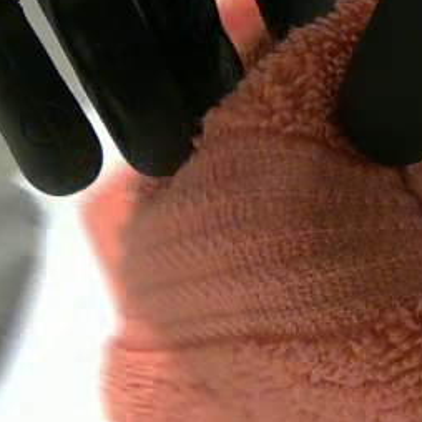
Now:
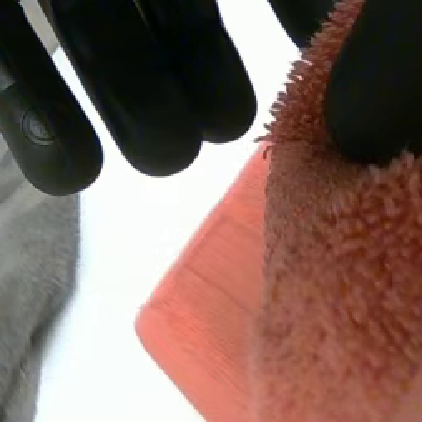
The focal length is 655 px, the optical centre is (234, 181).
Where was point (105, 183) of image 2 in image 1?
[63, 260]
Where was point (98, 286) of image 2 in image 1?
[19, 374]
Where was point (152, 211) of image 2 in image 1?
[91, 296]
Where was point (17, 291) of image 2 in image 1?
out of view
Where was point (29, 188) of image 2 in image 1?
out of view
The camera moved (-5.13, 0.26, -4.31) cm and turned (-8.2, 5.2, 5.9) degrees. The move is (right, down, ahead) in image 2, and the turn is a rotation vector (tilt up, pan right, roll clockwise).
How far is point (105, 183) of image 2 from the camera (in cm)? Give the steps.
In image 1: (63, 260)
Lens distortion: small
With the camera's turn undone = (63, 260) rotated by (8.2, -5.2, -5.9) degrees = (4, 187)
Disparity in x = 4 - 105 = -101 px
Pixels from centre = 4 - 234 = -230 px
Depth = (focal length * move right - pixels from centre * move ahead) / disparity = (655 * (-5.13) - (-230) * (-4.31)) / (-101) = (-3360.15 - 991.3) / (-101) = -4351.45 / (-101) = 43.1 cm
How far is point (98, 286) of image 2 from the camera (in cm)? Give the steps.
In image 1: (19, 374)
Lens distortion: small
With the camera's turn undone = (19, 374) rotated by (8.2, -5.2, -5.9) degrees = (-24, 304)
Disparity in x = -24 - 98 = -122 px
Pixels from centre = -24 - 234 = -258 px
Depth = (focal length * move right - pixels from centre * move ahead) / disparity = (655 * (-5.13) - (-258) * (-4.31)) / (-122) = (-3360.15 - 1111.98) / (-122) = -4472.13 / (-122) = 36.7 cm
